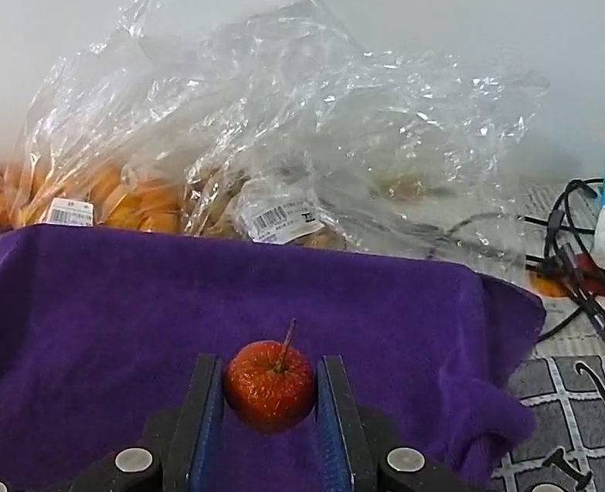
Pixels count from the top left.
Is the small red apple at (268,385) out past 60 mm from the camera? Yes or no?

Yes.

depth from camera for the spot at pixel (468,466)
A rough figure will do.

Around 19 cm.

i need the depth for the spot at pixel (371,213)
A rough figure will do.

Somewhere near 33 cm.

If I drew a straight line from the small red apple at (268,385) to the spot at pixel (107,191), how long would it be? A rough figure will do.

~31 cm

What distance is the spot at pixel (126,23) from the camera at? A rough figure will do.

Roughly 27 cm.

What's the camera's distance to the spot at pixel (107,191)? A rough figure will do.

The camera is 37 cm from the spot at pixel (107,191).

